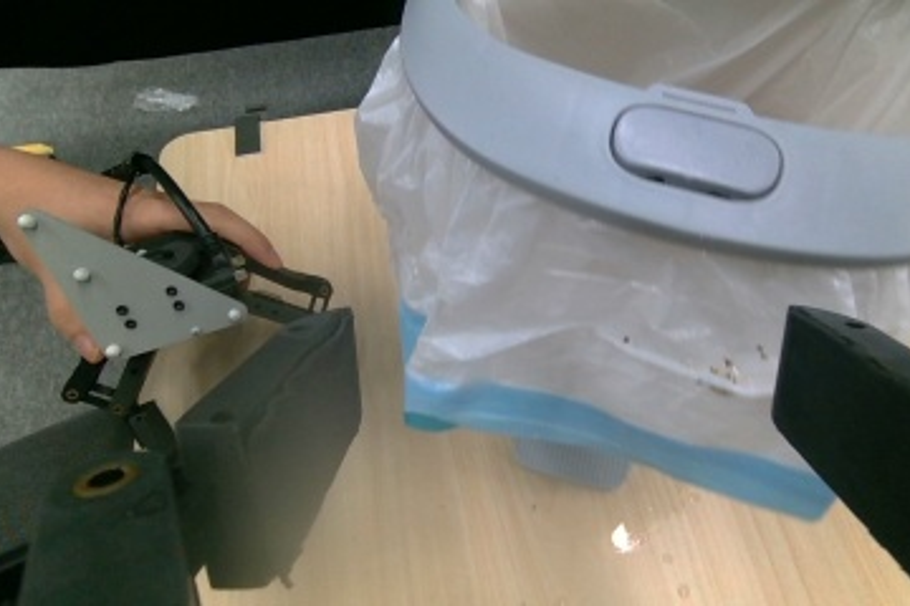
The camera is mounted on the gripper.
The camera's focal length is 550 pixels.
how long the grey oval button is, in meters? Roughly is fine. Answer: 0.04 m
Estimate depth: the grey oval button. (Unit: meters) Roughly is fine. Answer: 0.13 m
